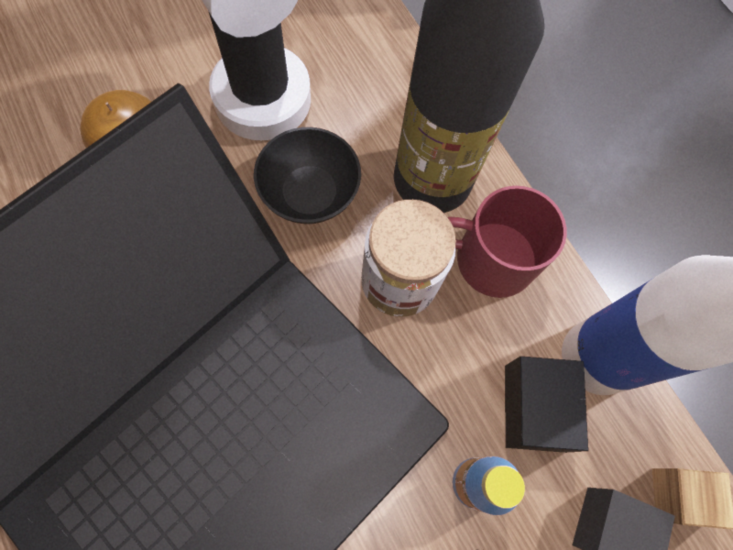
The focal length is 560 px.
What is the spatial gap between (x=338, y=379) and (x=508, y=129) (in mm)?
1085

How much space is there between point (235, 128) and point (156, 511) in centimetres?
38.6

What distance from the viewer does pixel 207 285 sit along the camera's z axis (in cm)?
51.6

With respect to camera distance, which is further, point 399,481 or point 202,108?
point 202,108

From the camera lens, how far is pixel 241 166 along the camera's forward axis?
616 mm

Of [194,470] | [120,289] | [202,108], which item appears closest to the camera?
[120,289]

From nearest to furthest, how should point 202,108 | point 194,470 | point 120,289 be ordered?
point 120,289 → point 194,470 → point 202,108

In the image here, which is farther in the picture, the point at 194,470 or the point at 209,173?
the point at 194,470

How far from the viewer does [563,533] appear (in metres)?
0.510

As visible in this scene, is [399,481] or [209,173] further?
[399,481]

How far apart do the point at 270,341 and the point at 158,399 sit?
11.4cm

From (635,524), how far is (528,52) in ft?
1.260

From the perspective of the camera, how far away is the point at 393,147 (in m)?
0.632

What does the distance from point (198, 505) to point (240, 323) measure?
166 millimetres

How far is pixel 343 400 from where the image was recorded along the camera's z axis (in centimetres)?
52.8

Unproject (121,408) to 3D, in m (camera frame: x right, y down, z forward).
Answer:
(-0.225, 0.122, 0.517)

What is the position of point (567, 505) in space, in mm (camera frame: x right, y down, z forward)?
(185, 212, 518)

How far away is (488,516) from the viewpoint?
0.512 meters

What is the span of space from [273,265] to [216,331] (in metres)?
0.084

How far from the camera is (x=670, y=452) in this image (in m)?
0.537

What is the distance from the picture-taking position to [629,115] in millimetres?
1460

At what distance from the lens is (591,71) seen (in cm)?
150.1

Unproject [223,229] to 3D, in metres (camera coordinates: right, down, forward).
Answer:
(-0.127, -0.040, 0.497)
